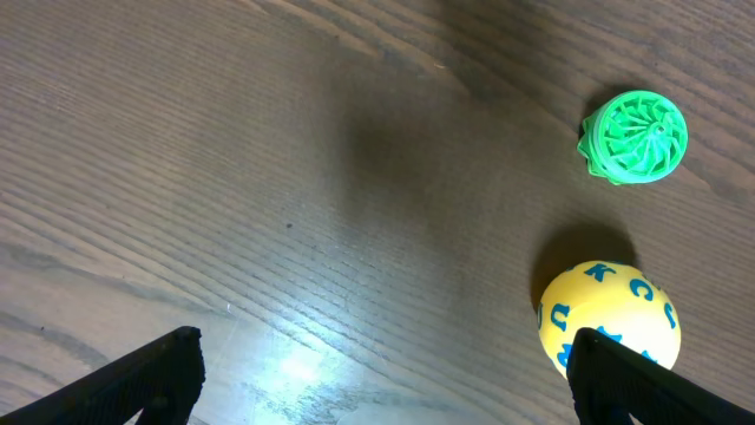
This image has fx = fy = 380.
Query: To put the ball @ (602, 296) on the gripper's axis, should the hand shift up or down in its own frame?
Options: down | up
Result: down
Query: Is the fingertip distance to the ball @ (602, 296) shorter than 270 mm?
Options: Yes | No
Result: Yes
